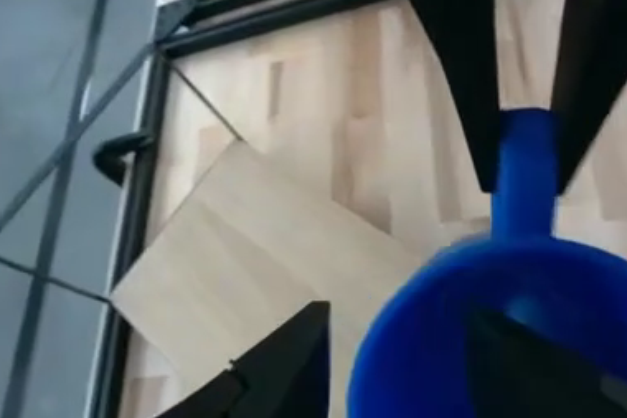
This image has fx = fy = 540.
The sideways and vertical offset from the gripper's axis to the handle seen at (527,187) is 3.4 centimeters right and 2.0 centimeters up.
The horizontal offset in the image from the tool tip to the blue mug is 4.8 centimeters right.
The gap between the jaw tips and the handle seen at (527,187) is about 5.2 centimeters.
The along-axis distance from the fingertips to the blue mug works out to 3.0 centimeters.
